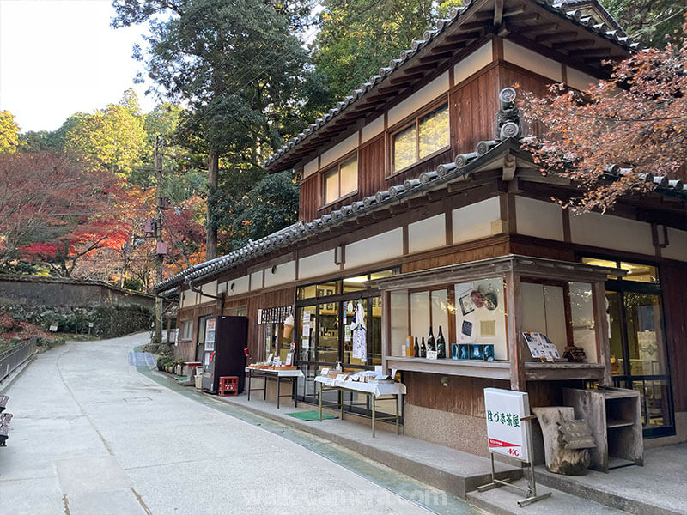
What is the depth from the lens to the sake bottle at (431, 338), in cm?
641.0
